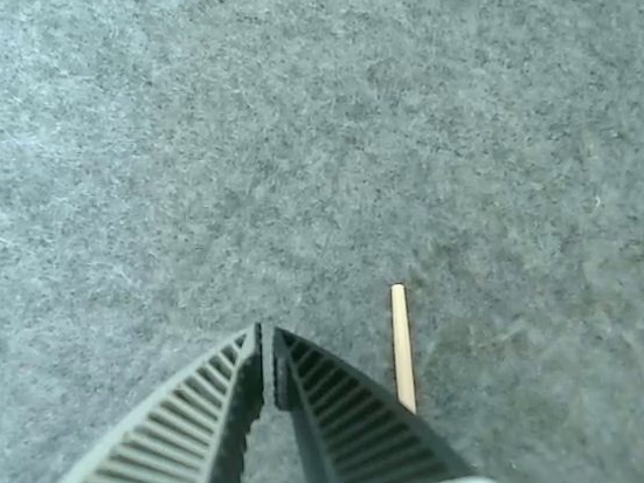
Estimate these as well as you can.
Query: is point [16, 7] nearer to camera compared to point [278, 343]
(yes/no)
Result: No.
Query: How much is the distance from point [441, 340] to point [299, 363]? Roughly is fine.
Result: Around 89 mm.
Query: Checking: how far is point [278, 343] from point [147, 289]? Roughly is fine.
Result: Around 65 mm.
